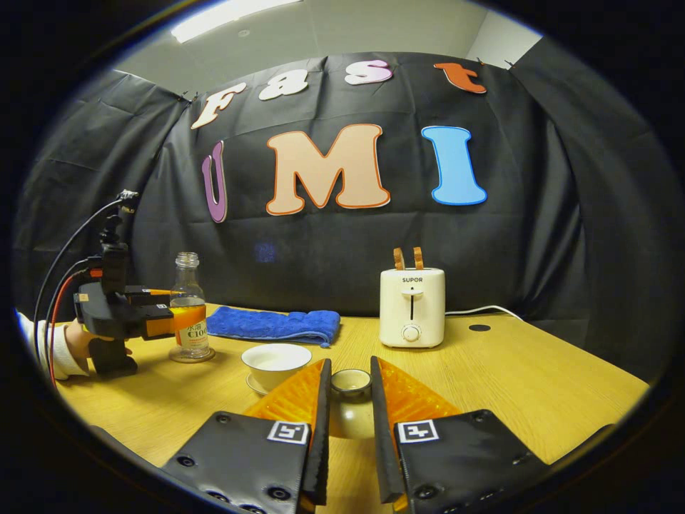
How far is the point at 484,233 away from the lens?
549 millimetres

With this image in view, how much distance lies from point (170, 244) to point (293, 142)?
778mm

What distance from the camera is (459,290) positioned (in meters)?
0.59

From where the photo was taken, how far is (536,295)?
0.50 meters

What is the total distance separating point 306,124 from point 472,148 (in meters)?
0.59

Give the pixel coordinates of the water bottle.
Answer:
(188, 314)

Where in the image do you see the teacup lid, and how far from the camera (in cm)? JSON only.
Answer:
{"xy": [351, 389], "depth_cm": 10.8}

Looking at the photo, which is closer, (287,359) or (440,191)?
(287,359)

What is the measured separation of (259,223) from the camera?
74.0 cm

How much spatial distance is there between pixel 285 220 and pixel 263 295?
12.18 inches

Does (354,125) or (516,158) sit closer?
(516,158)

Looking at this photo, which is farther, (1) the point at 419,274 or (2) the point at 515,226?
(2) the point at 515,226

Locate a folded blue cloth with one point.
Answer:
(274,325)

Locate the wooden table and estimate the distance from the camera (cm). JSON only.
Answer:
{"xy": [524, 385], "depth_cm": 18.2}

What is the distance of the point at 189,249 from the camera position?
840 millimetres

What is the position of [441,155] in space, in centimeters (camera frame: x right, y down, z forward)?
(29.4, -35.2, 58.1)

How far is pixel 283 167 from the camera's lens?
0.71 metres

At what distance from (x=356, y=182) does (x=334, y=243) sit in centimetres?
22.0

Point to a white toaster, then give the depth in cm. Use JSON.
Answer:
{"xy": [412, 307], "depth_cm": 39.6}

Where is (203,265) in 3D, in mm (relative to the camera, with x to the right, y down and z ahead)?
(-575, 34, 820)

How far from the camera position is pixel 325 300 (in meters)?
0.71

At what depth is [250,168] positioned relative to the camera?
75.4 centimetres
